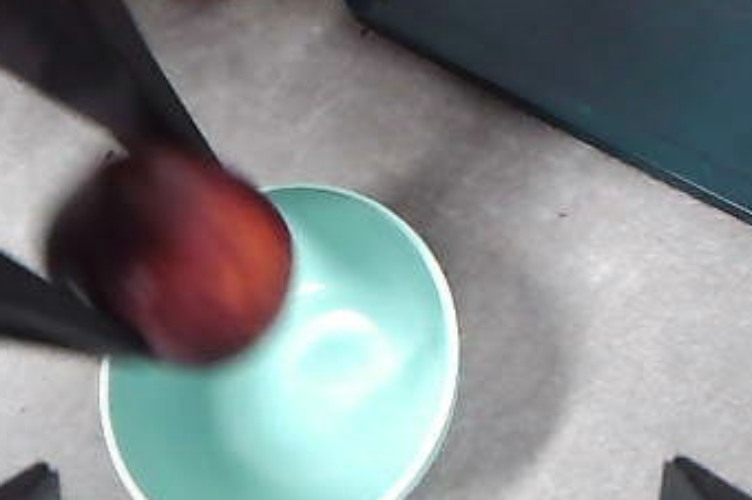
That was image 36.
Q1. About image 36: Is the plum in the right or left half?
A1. Left

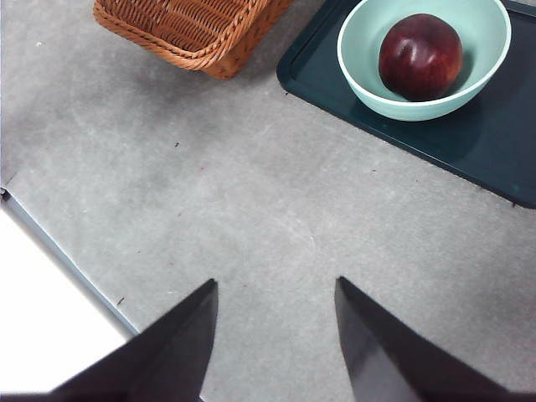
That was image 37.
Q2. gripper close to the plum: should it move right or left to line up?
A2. Right

